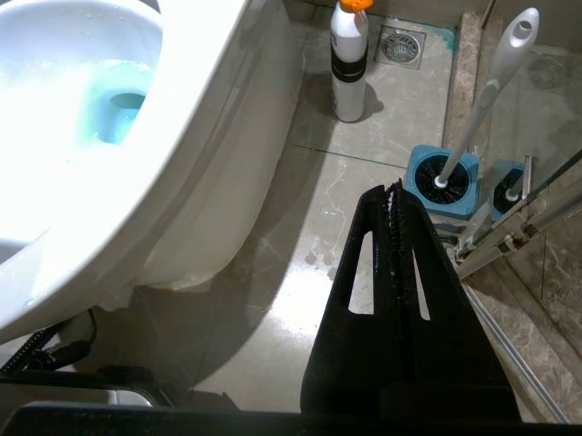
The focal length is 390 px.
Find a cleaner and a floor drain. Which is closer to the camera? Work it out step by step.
Cleaner: at (344, 68), depth ~ 62.6 cm
Floor drain: at (400, 44), depth ~ 83.5 cm
Comparison: 62.6 < 83.5
Closer to the camera: cleaner
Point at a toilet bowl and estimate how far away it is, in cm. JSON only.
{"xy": [128, 94], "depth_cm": 53.0}
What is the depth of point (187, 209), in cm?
41.2
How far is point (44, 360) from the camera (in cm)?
46.4
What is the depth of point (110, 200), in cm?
29.4
